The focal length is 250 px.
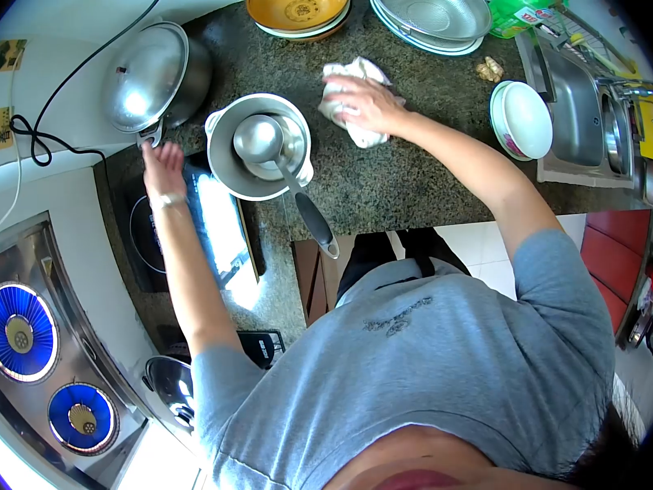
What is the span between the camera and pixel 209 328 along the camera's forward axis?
321mm

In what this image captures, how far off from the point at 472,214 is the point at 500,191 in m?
0.25

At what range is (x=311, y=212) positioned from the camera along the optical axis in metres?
0.32

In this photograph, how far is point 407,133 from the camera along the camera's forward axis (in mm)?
350

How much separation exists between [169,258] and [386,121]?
15.73 inches

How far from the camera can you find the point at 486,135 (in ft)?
1.39

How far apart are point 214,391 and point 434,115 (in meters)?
0.58

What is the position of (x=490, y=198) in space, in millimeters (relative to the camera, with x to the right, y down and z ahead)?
(224, -63, 282)

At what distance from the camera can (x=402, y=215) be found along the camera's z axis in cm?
49.9

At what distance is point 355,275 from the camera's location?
0.65 meters

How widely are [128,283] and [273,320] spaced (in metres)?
0.51

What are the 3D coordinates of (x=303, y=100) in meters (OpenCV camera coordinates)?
(-0.042, -0.280, 0.425)

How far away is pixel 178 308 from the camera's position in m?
0.32

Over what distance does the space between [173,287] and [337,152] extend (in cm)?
37.6

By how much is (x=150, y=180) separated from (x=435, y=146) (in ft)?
1.43

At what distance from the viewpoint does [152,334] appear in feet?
2.18

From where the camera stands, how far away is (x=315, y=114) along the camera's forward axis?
0.44 meters

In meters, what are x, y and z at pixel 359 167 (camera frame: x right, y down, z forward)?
(0.066, -0.150, 0.469)
